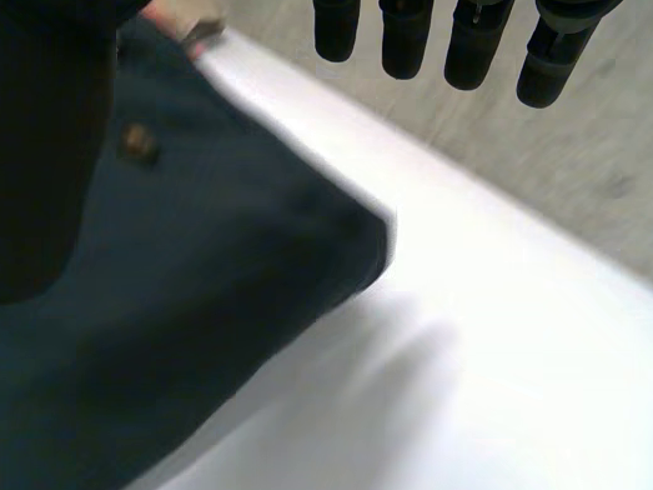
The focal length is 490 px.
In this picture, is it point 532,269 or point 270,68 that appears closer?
point 532,269

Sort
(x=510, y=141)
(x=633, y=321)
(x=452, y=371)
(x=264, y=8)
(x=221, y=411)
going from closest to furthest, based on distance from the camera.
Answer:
(x=221, y=411) → (x=452, y=371) → (x=633, y=321) → (x=510, y=141) → (x=264, y=8)

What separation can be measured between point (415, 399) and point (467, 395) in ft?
0.112

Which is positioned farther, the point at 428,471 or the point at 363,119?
the point at 363,119

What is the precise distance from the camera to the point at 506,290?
37.1 cm

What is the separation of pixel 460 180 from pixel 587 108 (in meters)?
0.149

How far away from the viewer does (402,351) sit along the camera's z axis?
0.856 feet

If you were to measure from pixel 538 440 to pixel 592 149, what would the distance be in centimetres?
39.9

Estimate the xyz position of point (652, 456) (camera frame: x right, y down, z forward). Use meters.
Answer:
(0.179, 0.116, 0.271)

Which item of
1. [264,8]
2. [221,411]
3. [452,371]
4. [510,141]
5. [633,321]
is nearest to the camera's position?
[221,411]

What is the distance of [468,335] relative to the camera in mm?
299

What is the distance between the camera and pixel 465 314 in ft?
1.039

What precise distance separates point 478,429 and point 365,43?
55.7 cm

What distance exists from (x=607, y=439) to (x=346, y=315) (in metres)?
0.157

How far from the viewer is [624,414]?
29.5cm

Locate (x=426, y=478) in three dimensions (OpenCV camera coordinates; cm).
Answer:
(4.1, 9.5, 19.9)

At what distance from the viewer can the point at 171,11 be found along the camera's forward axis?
54.6cm

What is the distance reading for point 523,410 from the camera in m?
0.260

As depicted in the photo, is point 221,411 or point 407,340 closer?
point 221,411

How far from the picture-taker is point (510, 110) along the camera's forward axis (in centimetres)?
57.8

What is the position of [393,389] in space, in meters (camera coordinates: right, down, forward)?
(0.032, 0.069, 0.235)

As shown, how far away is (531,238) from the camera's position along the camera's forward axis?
50.4 centimetres

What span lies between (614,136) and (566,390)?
1.137 ft
